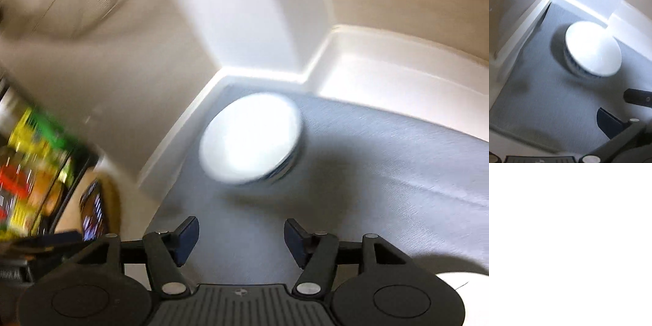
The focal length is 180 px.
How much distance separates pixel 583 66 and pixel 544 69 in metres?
0.072

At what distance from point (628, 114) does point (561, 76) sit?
0.160 m

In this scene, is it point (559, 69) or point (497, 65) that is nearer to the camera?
point (497, 65)

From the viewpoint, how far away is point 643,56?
45.4 centimetres

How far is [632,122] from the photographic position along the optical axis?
9.8 cm

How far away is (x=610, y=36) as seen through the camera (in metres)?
0.339

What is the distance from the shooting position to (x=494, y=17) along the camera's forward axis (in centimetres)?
15.4

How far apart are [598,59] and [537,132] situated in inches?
6.41

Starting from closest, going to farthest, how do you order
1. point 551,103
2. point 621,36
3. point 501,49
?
point 501,49 < point 551,103 < point 621,36

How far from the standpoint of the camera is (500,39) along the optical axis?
0.198 metres

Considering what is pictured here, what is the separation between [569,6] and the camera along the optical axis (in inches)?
14.09

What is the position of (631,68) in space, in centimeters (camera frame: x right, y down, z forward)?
(14.7, -2.8, 40.2)

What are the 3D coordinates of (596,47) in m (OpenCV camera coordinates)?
(0.049, -0.063, 0.320)

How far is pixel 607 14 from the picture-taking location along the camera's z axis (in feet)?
1.153

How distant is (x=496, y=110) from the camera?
25.1 centimetres

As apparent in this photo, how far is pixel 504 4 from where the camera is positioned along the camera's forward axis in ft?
0.488

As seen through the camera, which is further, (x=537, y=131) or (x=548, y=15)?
(x=548, y=15)

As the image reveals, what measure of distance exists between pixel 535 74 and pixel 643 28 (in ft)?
1.204

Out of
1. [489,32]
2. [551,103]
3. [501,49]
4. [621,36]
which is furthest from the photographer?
[621,36]

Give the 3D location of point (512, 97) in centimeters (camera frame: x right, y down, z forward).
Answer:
(-9.2, 2.6, 27.0)

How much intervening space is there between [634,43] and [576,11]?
0.206 metres

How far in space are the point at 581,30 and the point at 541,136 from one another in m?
0.203
